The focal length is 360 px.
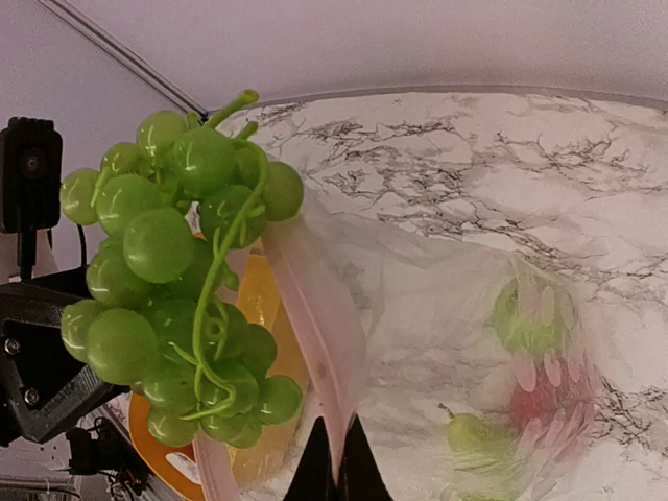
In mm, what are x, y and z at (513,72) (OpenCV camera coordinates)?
(256, -238, 406)

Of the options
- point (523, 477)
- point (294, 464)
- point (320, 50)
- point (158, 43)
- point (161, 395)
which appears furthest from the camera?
point (158, 43)

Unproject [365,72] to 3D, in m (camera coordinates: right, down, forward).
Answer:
(0.064, -0.280, 0.529)

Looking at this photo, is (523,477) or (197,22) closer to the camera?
(523,477)

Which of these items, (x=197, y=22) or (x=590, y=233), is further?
(x=197, y=22)

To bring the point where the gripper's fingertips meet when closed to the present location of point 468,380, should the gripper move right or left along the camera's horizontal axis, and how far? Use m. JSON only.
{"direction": "right", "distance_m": 0.144}

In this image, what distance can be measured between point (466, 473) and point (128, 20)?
0.875 metres

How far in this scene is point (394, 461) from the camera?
0.335 meters

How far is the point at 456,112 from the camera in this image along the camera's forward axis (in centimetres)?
44.6

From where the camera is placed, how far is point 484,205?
1.267ft

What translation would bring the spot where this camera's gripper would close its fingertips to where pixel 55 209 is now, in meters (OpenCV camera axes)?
(-0.137, -0.071, 0.052)

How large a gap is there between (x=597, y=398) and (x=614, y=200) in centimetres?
20.9

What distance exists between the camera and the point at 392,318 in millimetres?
397

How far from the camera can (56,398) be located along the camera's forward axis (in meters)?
0.103

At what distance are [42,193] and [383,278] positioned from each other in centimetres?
34.3

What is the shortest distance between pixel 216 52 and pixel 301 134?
24.0 centimetres

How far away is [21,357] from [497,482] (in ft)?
1.173

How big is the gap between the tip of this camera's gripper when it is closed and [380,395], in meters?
0.305

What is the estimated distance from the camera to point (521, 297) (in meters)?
0.317

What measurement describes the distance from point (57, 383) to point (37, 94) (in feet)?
2.345

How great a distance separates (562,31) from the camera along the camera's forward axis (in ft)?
1.007

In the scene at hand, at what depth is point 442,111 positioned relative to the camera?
0.460 metres

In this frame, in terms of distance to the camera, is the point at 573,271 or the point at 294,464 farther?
the point at 294,464

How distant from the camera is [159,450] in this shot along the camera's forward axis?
15.35 inches

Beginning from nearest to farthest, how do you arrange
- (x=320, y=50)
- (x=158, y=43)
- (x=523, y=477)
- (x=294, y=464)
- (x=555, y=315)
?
(x=523, y=477), (x=555, y=315), (x=294, y=464), (x=320, y=50), (x=158, y=43)

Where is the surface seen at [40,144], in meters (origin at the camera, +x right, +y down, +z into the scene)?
(-0.139, -0.050, 0.132)

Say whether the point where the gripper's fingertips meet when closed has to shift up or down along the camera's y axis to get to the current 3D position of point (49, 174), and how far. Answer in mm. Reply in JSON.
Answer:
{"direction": "up", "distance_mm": 88}
